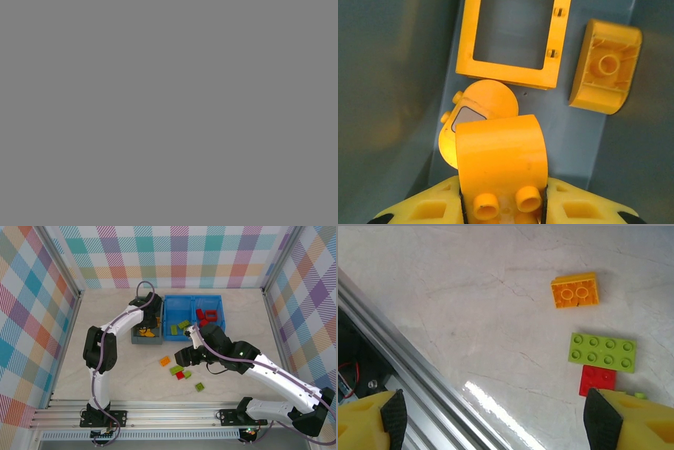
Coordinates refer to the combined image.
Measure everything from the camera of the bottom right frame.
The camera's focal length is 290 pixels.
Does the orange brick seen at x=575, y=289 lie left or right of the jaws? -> Right
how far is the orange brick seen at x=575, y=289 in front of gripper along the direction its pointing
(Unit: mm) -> 218 mm
